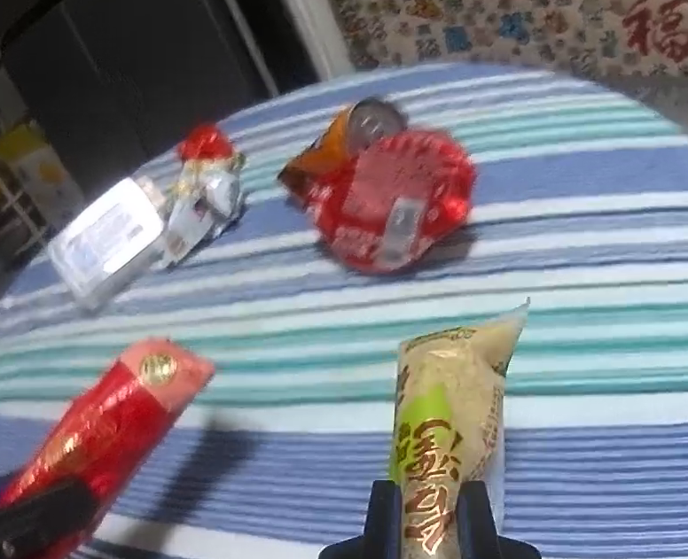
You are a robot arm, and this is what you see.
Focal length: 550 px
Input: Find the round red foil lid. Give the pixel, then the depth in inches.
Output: (398, 198), 10.5 inches
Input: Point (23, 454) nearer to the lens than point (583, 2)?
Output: yes
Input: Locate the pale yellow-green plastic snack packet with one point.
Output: (451, 429)
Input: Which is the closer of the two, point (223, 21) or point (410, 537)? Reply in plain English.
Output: Measured from the camera, the closer of point (223, 21) and point (410, 537) is point (410, 537).
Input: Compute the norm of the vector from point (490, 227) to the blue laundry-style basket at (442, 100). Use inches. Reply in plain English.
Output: I can't see the blue laundry-style basket here.
